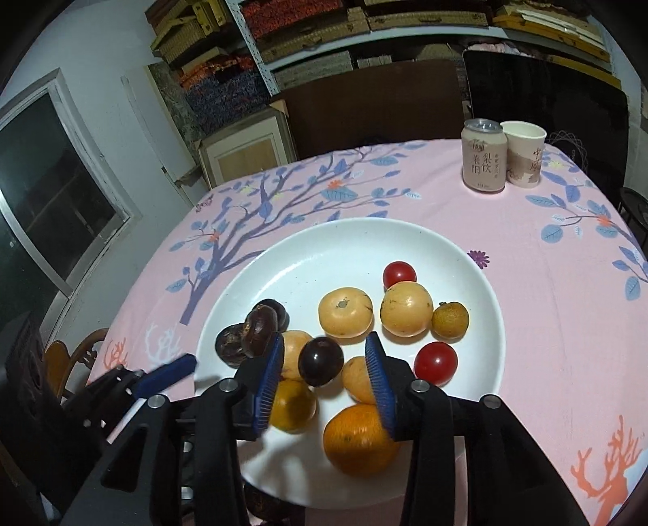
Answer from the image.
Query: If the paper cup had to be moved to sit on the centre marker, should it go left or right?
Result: left
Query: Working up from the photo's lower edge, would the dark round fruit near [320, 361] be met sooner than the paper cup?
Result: yes
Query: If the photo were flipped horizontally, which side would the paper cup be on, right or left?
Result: left
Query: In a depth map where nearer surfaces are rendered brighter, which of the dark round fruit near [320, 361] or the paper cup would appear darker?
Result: the paper cup
